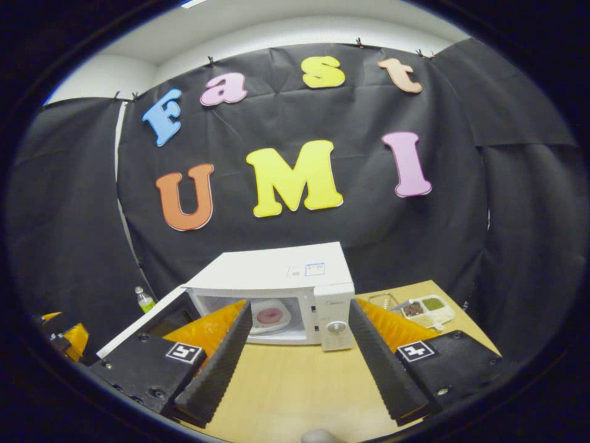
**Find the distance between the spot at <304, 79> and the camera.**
Approx. 25.6 in

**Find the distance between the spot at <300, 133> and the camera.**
Approx. 28.1 in

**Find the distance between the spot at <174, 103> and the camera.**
Approx. 26.1 in

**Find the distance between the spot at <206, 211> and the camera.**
Approx. 29.0 in

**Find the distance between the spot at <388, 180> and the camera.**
Approx. 27.3 in

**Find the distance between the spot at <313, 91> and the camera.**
Approx. 26.1 in

